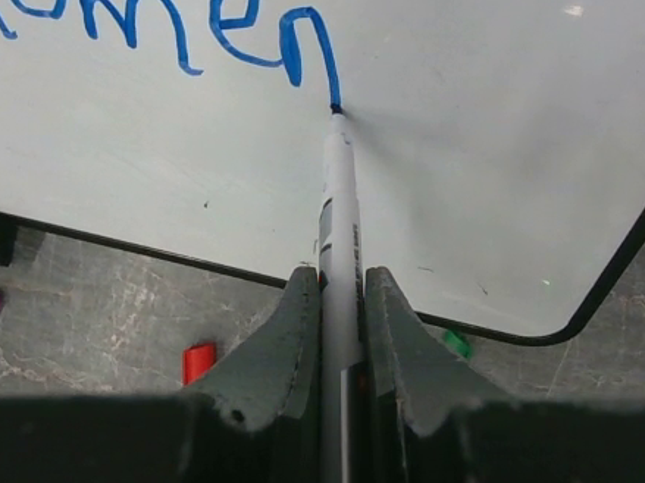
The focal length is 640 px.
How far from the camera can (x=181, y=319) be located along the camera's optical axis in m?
0.283

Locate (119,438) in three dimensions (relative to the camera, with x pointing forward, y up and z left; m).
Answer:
(0.034, -0.010, 0.010)

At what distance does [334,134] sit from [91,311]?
0.547 ft

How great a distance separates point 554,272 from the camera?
0.206 metres

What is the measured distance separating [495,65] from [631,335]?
162mm

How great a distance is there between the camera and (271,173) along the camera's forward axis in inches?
8.09

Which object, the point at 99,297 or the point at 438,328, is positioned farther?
the point at 99,297

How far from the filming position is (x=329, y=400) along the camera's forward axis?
10.2 cm

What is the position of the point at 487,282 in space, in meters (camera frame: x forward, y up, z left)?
(0.219, -0.014, -0.057)

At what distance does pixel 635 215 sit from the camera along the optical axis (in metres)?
0.179

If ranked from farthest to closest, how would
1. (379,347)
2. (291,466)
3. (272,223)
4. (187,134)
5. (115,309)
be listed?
(115,309)
(272,223)
(187,134)
(379,347)
(291,466)

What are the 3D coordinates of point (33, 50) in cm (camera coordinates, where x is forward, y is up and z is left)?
(19.2, 5.8, 8.7)

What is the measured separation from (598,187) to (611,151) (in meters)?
0.014

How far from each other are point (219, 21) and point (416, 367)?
11.6 centimetres

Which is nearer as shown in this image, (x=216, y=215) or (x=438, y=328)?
(x=216, y=215)

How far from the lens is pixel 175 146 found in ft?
0.681

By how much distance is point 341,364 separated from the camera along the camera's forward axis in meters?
0.109

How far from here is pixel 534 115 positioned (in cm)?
16.2

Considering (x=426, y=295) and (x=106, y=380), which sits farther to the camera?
(x=106, y=380)

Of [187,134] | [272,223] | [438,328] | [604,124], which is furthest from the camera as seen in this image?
[438,328]

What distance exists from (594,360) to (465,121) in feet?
0.485

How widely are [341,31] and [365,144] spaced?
0.037 m

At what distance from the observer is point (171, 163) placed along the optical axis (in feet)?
0.702
